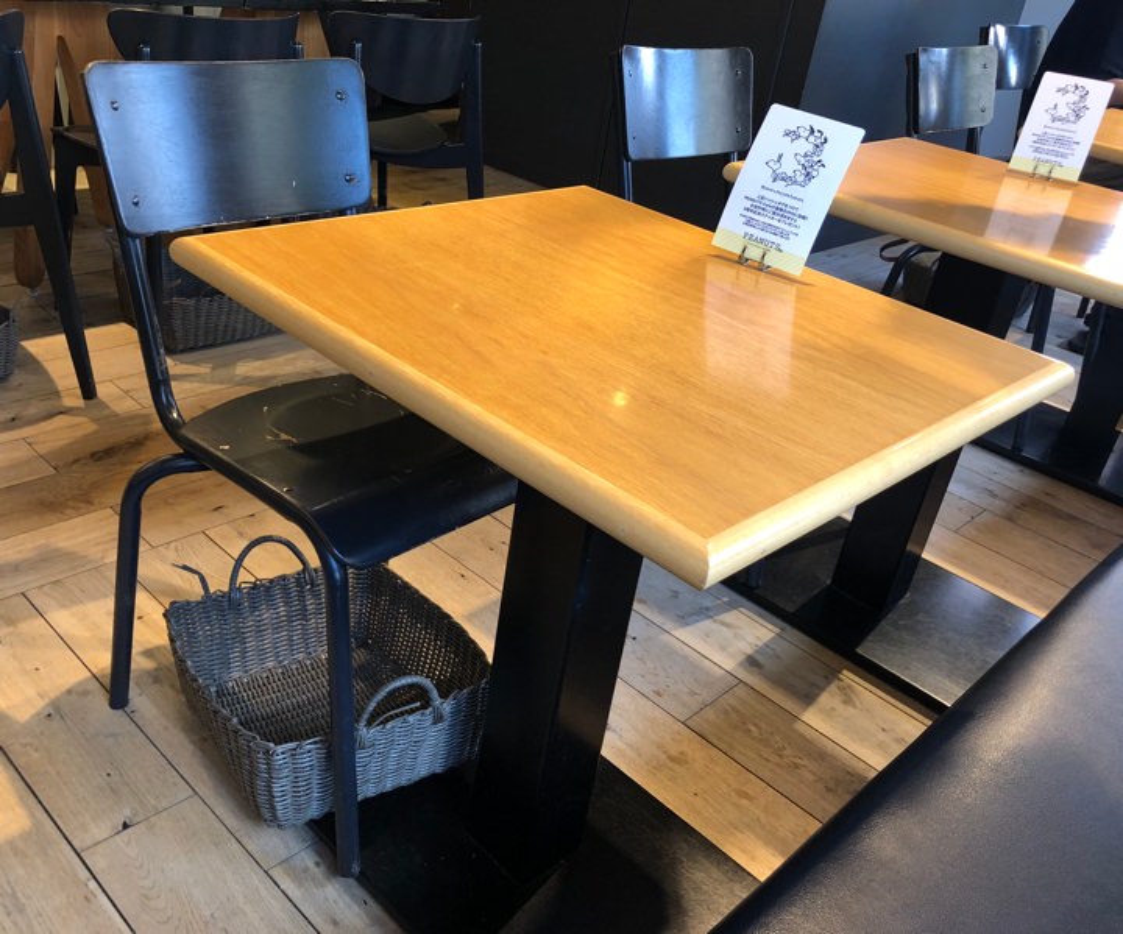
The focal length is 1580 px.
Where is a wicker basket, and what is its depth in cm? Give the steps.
Pixel: (289, 683)
Opposite edges: (177, 661), (482, 708)
Apparent size = √((482 − 177)² + (708 − 661)²) = 309 px
Physical size ≈ 38.8 cm
Distance from the camera = focal length × physical size ÷ apparent size = 1580 × 38.8 ÷ 309 = 198.4 cm
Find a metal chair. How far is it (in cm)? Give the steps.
Pixel: (304, 421)
Opposite edges: (205, 66), (354, 870)
Apparent size = √((354 − 205)² + (870 − 66)²) = 818 px
Physical size ≈ 94.7 cm
Distance from the camera = focal length × physical size ÷ apparent size = 1580 × 94.7 ÷ 818 = 182.9 cm
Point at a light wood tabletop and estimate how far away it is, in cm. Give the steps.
Pixel: (634, 360)
Opposite edges: (172, 248), (1020, 410)
Apparent size = √((1020 − 172)² + (410 − 248)²) = 863 px
Physical size ≈ 84.6 cm
Distance from the camera = focal length × physical size ÷ apparent size = 1580 × 84.6 ÷ 863 = 154.9 cm
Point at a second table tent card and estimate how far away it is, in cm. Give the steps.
Pixel: (786, 187)
Opposite edges: (747, 261), (824, 117)
Apparent size = √((824 − 747)² + (261 − 117)²) = 163 px
Physical size ≈ 18.2 cm
Distance from the camera = focal length × physical size ÷ apparent size = 1580 × 18.2 ÷ 163 = 176.4 cm
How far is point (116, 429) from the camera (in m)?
2.638
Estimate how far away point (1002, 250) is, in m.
2.016
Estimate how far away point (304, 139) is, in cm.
194.5
